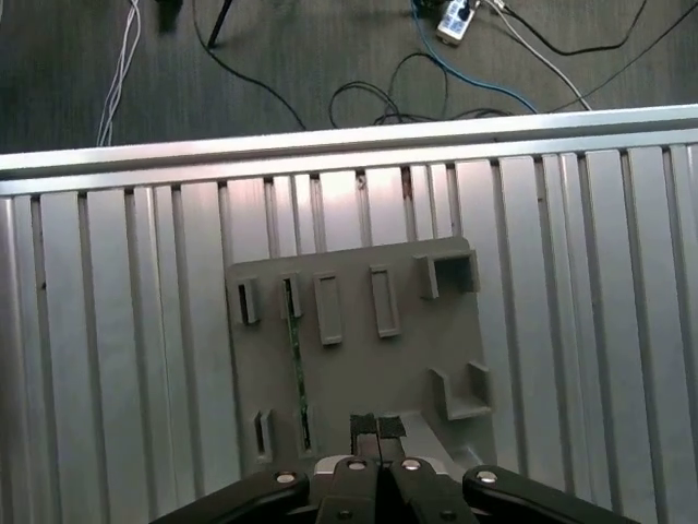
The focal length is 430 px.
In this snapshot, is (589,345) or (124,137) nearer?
(589,345)

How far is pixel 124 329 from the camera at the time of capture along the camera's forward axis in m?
0.362

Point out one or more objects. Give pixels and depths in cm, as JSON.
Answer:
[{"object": "dark floor", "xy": [64, 64], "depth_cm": 120.2}, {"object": "power strip", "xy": [454, 19], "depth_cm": 121.1}]

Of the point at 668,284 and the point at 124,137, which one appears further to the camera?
the point at 124,137

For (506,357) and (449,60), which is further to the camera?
(449,60)

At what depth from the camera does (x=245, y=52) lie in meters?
1.209

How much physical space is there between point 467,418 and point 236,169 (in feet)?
0.947

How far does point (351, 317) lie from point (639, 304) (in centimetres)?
25.9

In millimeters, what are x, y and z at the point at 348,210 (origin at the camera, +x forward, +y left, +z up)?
(373, -1, 50)

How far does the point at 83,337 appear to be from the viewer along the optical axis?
1.183 ft

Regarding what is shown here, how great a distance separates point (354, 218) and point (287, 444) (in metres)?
0.198

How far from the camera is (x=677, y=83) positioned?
4.227 feet

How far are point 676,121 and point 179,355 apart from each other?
1.586 feet

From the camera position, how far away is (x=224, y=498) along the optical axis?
0.102m

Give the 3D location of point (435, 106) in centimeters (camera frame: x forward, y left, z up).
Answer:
(122.6, -25.2, 46.1)

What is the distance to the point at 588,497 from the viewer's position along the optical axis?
37.1cm

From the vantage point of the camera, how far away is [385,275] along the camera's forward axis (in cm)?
35.6

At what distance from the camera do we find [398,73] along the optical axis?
48.13 inches
